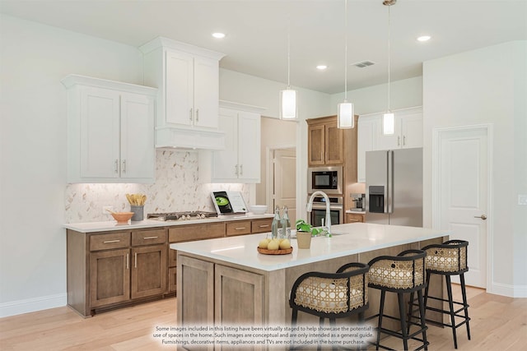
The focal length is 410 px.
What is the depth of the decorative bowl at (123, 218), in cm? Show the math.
Endpoints: (110, 214), (133, 214)
Physical size ≈ 23.9 cm
Apparent size = 133 − 110 = 23 px
Depth = focal length × physical size ÷ apparent size = 410 × 23.9 ÷ 23 = 426.0 cm
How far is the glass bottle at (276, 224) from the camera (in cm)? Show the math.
Endpoints: (278, 207), (275, 239)
Physical size ≈ 23.0 cm
Apparent size = √((278 − 275)² + (239 − 207)²) = 32 px
Depth = focal length × physical size ÷ apparent size = 410 × 23.0 ÷ 32 = 294.7 cm
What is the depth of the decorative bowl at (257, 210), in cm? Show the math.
Endpoints: (249, 209), (267, 209)
Physical size ≈ 25.0 cm
Apparent size = 267 − 249 = 18 px
Depth = focal length × physical size ÷ apparent size = 410 × 25.0 ÷ 18 = 569.4 cm
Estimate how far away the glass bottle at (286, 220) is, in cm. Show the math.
Endpoints: (285, 206), (288, 239)
Physical size ≈ 24.3 cm
Apparent size = √((288 − 285)² + (239 − 206)²) = 33 px
Depth = focal length × physical size ÷ apparent size = 410 × 24.3 ÷ 33 = 301.9 cm
